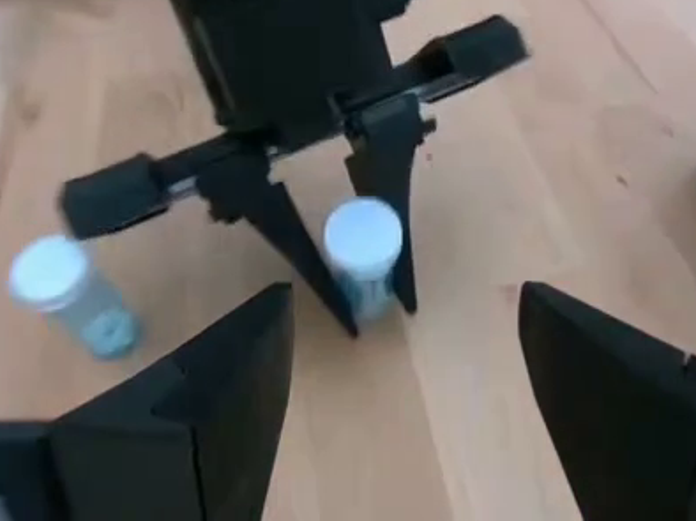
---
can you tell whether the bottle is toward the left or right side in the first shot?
left

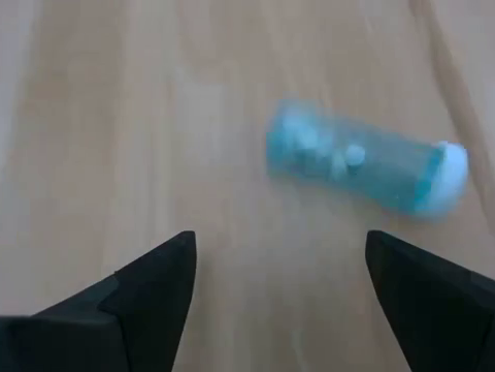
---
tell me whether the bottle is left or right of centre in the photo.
right

